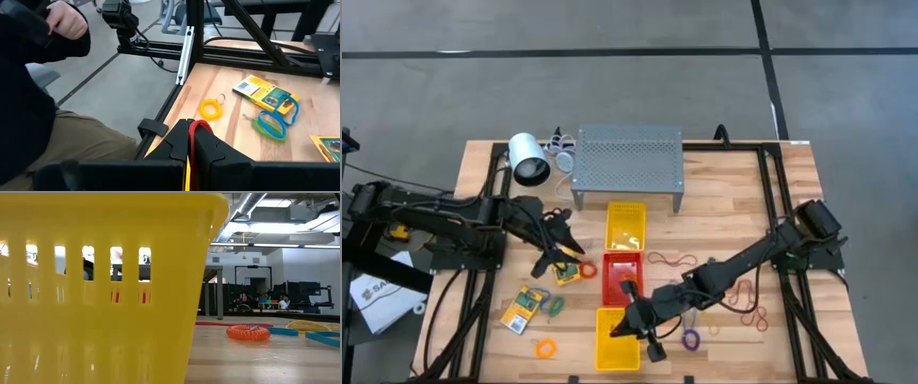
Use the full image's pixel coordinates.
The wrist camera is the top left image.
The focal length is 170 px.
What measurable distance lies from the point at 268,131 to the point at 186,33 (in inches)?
11.58

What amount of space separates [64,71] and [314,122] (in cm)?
249.0

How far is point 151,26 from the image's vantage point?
2.83m

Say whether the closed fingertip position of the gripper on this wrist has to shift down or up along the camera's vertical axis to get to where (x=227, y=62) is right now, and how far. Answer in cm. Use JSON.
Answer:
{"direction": "up", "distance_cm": 11.0}

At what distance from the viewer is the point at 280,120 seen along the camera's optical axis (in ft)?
1.04

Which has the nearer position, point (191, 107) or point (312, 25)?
point (191, 107)

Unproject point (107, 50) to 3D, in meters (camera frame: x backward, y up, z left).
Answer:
(-2.468, 0.650, 0.897)

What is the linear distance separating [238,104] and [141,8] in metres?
3.74

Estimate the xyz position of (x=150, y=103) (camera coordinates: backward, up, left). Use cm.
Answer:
(-157.3, -7.1, 17.7)

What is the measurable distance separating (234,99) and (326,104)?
0.17 m

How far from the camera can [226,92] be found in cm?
40.1

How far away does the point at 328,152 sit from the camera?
0.855 feet

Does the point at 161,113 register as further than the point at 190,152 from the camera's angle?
Yes

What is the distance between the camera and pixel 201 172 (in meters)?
0.07

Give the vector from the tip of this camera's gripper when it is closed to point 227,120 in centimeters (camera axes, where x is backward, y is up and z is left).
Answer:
(-23.4, -3.1, -10.4)

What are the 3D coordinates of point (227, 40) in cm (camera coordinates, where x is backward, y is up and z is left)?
(-55.5, 17.7, -18.6)

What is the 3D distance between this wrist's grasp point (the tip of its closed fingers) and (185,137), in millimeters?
32

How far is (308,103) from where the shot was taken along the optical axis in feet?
1.15

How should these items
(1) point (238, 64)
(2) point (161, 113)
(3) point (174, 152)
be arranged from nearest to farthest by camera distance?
(3) point (174, 152) < (2) point (161, 113) < (1) point (238, 64)

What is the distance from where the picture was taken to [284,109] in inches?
13.08

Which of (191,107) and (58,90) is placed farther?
(58,90)

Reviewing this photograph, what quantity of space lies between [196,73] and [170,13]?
1364mm

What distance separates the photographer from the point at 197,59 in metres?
0.50

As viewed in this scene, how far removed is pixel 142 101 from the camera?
1604 millimetres

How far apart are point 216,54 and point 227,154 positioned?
0.48 metres

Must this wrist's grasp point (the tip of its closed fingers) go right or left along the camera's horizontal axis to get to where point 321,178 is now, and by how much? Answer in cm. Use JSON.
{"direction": "right", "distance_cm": 2.0}

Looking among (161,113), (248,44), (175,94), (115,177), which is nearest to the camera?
(115,177)
